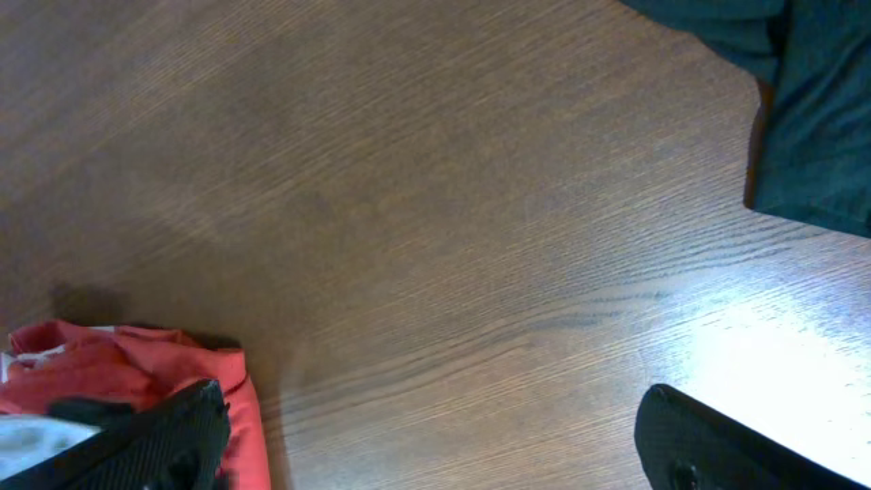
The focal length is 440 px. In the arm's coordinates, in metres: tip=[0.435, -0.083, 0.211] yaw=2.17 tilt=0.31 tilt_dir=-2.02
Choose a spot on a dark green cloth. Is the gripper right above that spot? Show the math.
Dark green cloth: pixel (817, 108)
Where the gripper would land: (482, 244)
Gap right in the picture: about 0.188 m
Gap up in the picture: about 0.088 m
Picture right, in the arm's axes = (cos(yaw), sin(yaw)) = (cos(2.17), sin(2.17)) = (-0.564, 0.826)
Picture up, in the arm's axes = (-sin(yaw), cos(yaw)) = (-0.826, -0.564)
Move = gap right * picture right + gap up * picture up = 0.188 * (-0.564, 0.826) + 0.088 * (-0.826, -0.564) = (-0.179, 0.106) m
Target = tip + move = (0.435, -0.083) + (-0.179, 0.106) = (0.256, 0.023) m
Distance to move = sqrt((-0.179)^2 + 0.106^2) = 0.208 m
Lined up (within 0.02 m)? 0.208 >= 0.02, so no
